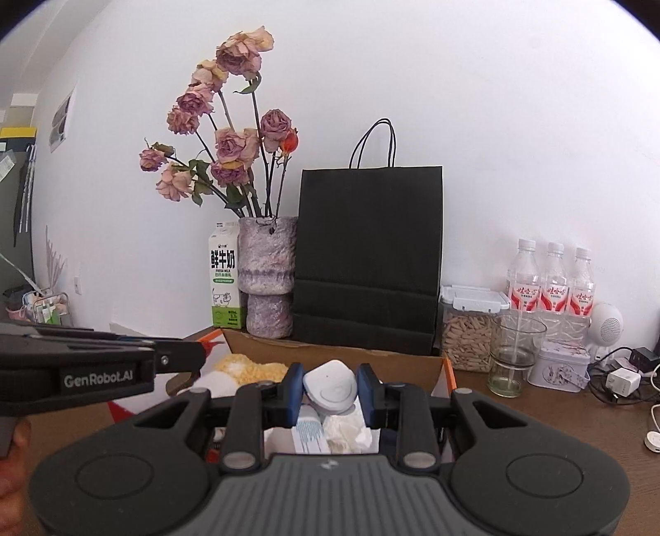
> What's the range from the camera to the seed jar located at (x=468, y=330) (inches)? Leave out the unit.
17.7
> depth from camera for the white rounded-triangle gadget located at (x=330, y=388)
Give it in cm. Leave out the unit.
13.2
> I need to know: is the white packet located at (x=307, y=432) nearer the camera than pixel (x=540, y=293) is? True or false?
true
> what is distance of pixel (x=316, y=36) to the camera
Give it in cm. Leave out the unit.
51.8
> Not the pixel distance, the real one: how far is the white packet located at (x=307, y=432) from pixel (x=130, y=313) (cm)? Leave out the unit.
104.3
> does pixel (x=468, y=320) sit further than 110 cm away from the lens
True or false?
false
